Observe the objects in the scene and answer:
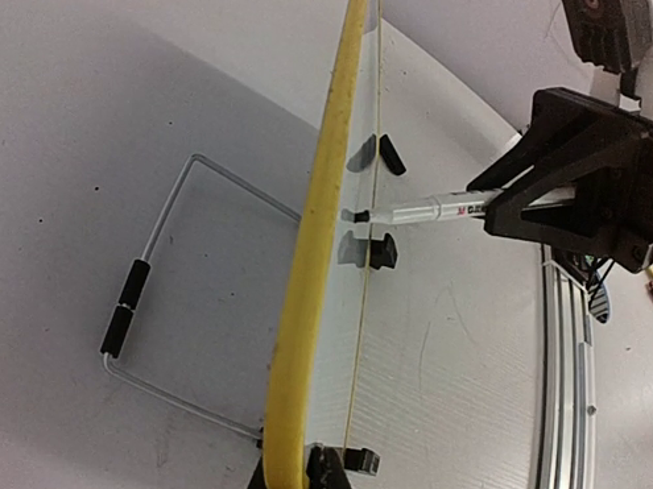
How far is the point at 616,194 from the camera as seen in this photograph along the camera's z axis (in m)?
0.180

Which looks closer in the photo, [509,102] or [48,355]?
[48,355]

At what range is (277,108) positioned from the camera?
0.374 metres

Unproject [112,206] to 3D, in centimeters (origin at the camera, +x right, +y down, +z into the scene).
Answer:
(-13.1, -2.3, 25.4)

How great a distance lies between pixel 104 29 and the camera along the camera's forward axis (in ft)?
1.017

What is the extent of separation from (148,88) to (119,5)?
0.356 feet

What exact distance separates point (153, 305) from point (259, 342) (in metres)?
0.068

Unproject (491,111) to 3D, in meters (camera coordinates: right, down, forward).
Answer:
(0.254, -0.202, 0.636)

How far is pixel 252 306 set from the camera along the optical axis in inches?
10.93

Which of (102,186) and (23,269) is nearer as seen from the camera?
(23,269)

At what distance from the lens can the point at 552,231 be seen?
0.181m

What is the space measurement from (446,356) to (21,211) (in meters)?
0.324

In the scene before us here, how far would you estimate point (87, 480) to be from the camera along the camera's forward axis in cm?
18.0

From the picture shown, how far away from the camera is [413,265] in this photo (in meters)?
0.377

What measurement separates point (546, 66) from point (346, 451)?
0.622 m

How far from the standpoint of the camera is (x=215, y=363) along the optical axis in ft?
0.813

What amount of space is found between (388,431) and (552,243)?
0.579ft

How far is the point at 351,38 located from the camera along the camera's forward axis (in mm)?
107

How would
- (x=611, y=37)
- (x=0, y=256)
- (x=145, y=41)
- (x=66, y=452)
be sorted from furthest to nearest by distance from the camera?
(x=145, y=41) > (x=0, y=256) > (x=66, y=452) > (x=611, y=37)

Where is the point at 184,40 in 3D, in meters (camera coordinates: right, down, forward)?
(-0.123, -0.179, 0.352)

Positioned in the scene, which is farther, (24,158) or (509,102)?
(509,102)

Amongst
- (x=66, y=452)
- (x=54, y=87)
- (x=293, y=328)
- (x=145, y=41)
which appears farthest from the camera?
(x=145, y=41)

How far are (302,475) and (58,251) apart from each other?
22.3 centimetres
